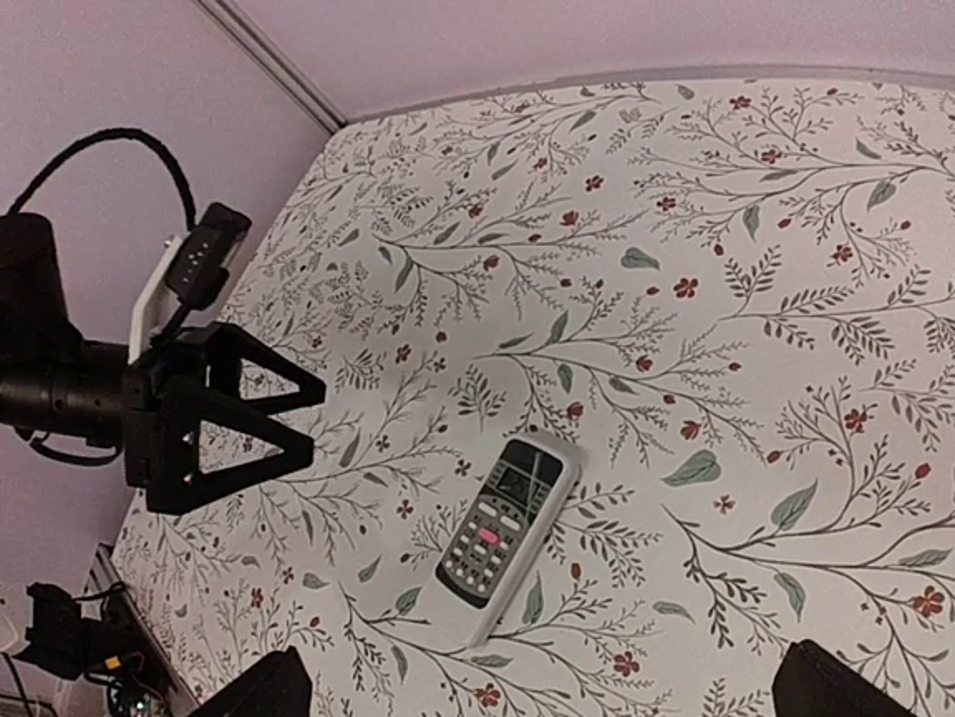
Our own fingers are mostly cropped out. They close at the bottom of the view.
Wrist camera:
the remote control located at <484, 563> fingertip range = 0.24 m
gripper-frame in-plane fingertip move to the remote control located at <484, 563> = 0.03 m left, 0.14 m down
